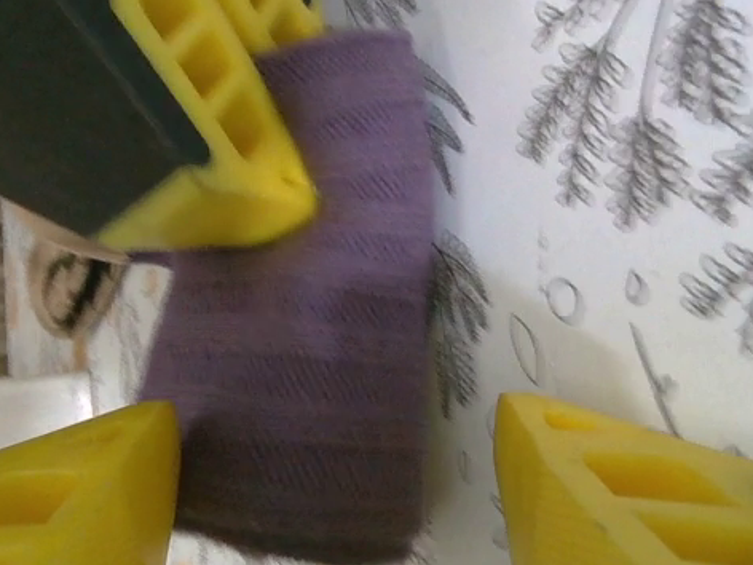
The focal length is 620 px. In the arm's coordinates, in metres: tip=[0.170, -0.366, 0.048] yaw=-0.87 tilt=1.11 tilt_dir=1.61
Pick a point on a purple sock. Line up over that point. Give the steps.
Purple sock: pixel (302, 347)
Where the gripper would land: (350, 426)
Gap right in the image ≈ -0.007 m
Gap up in the image ≈ 0.012 m
Image right, in the arm's axes = (cos(yaw), sin(yaw)) = (cos(-0.87), sin(-0.87)) = (0.645, -0.764)
Image up, in the arm's axes = (-sin(yaw), cos(yaw)) = (0.764, 0.645)
Move = gap right × image right + gap up × image up = -0.007 × (0.645, -0.764) + 0.012 × (0.764, 0.645) = (0.005, 0.013) m
New position = tip + move = (0.170, -0.366) + (0.005, 0.013) = (0.175, -0.353) m
Distance to move = √(0.005² + 0.013²) = 0.014 m
Lined up already (within 0.02 m)? 0.014 < 0.02, so yes
